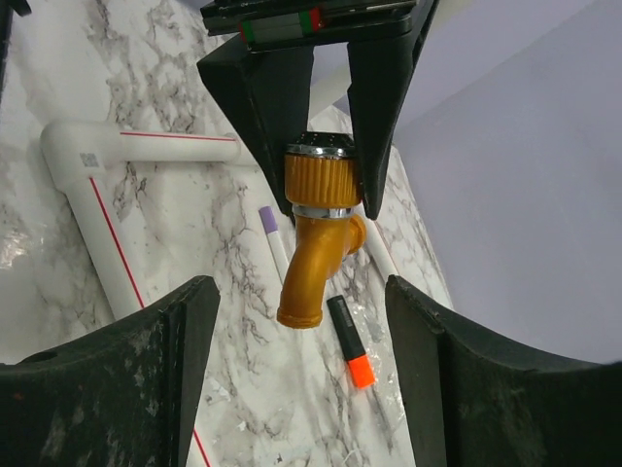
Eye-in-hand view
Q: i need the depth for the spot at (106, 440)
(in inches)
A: Approximately 2.8 inches.
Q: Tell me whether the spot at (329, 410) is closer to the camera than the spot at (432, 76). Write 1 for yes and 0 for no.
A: 1
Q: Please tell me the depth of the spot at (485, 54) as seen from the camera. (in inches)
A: Approximately 28.9 inches.
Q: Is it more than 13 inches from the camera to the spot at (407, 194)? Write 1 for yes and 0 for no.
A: 1
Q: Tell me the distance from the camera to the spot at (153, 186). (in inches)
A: Approximately 13.0 inches.
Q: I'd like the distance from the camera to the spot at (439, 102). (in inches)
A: Approximately 33.2 inches.
